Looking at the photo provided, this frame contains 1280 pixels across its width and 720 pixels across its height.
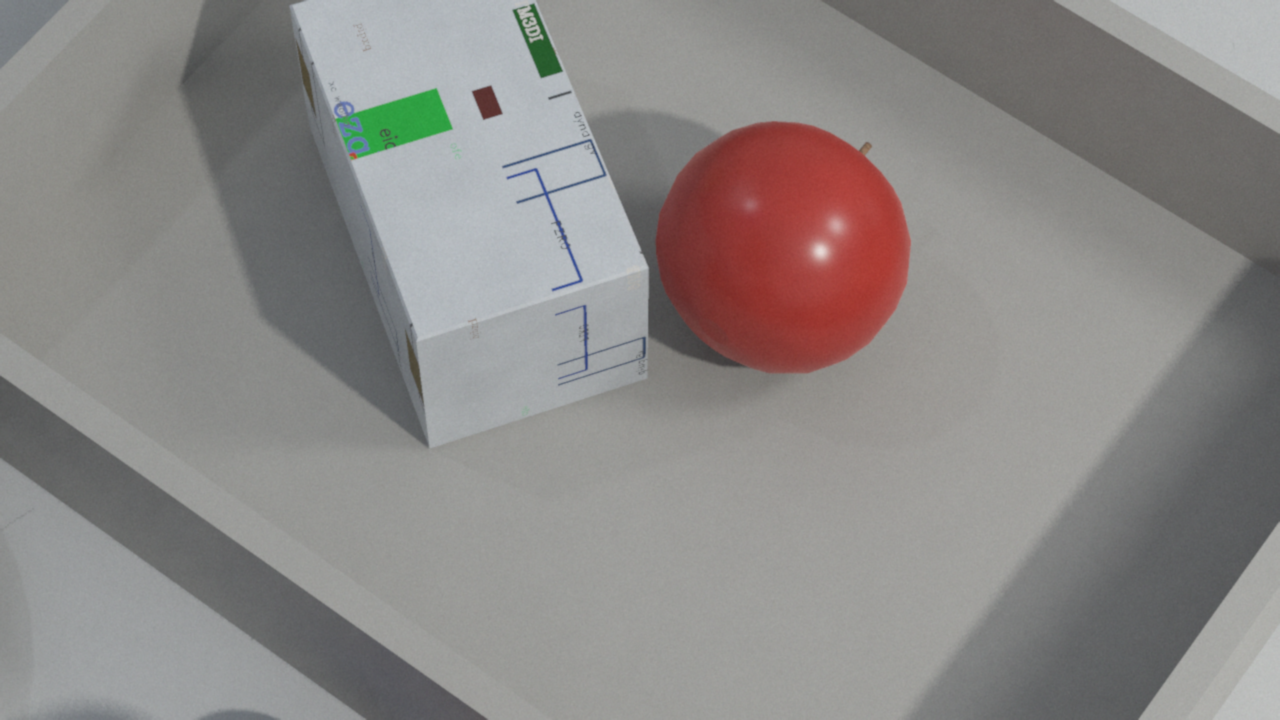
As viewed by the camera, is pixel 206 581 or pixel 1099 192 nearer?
pixel 206 581

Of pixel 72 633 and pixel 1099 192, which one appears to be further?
pixel 1099 192

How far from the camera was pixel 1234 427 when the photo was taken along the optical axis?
990 mm

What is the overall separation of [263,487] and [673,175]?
16.9 centimetres

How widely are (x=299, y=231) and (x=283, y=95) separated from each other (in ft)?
0.171

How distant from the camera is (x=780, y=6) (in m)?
1.063

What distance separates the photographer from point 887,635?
95.7cm

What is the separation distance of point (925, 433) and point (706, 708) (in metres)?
0.114

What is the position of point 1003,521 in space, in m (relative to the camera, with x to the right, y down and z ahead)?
(0.111, 0.049, 0.975)

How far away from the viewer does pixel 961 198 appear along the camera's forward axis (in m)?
1.028

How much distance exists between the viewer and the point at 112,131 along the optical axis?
1.025 metres

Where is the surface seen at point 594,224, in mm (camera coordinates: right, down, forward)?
(-13, -40, 941)

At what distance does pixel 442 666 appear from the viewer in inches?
34.41

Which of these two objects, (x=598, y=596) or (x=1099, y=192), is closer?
(x=598, y=596)

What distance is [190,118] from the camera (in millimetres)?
1042

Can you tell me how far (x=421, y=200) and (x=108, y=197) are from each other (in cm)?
13.5

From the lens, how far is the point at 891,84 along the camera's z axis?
1.049m
